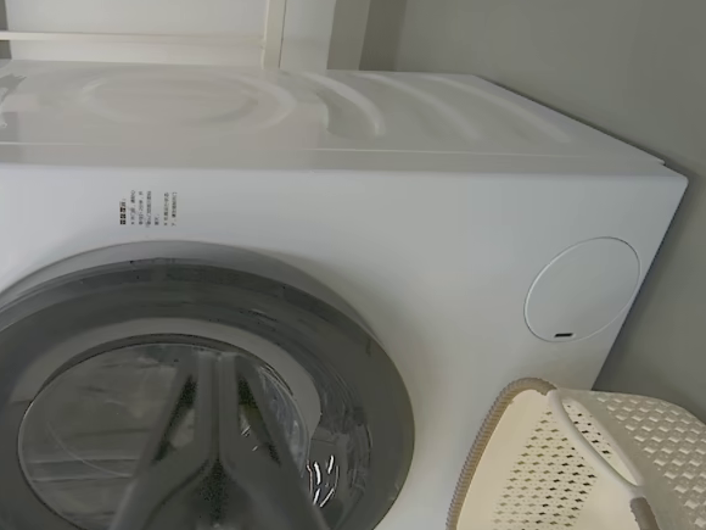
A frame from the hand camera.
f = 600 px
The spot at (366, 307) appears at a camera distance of 53.1 centimetres.
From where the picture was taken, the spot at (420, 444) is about 63.2 centimetres away.
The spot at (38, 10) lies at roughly 100.4 centimetres from the camera.
